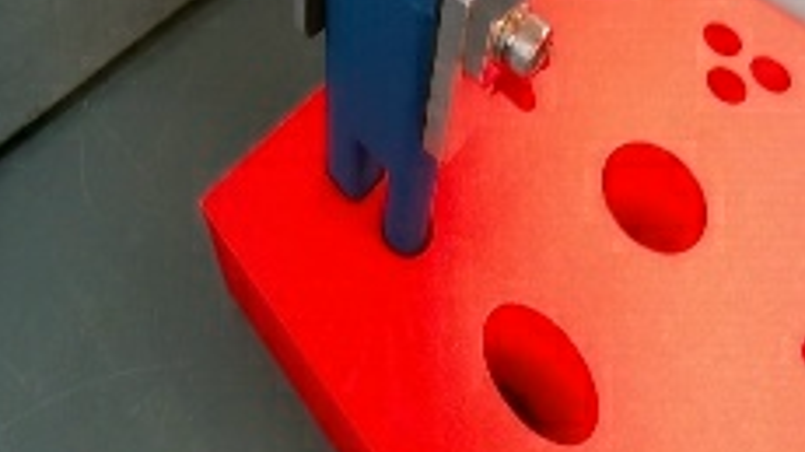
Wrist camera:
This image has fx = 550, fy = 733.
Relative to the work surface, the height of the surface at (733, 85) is 1.8 in.
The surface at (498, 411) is 1.9 in above the work surface.
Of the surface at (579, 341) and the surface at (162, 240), the surface at (162, 240) is lower.
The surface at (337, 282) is 1.9 in above the work surface.
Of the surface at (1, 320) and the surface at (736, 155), the surface at (736, 155) is higher.
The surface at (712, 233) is 1.9 in above the work surface.
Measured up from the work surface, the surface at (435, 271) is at 1.9 in.
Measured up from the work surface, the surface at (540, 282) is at 1.9 in.
